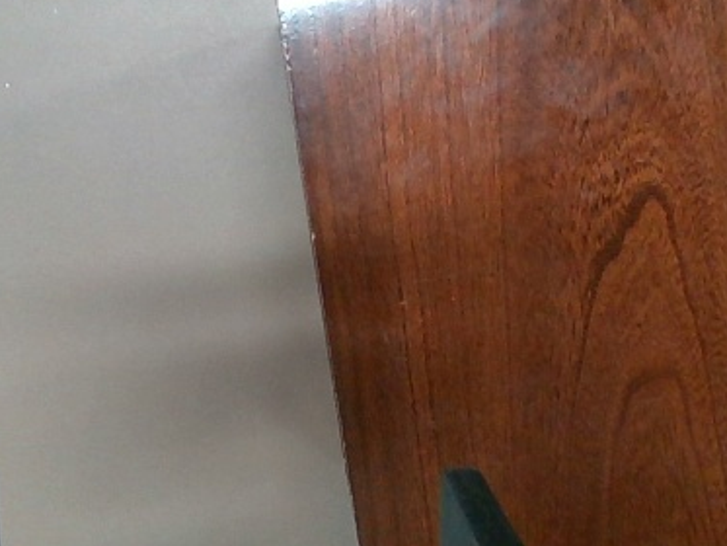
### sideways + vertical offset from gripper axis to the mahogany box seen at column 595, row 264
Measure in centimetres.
16.1 centimetres right, 2.2 centimetres up

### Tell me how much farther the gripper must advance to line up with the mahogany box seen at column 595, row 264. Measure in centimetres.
Around 18.8 centimetres

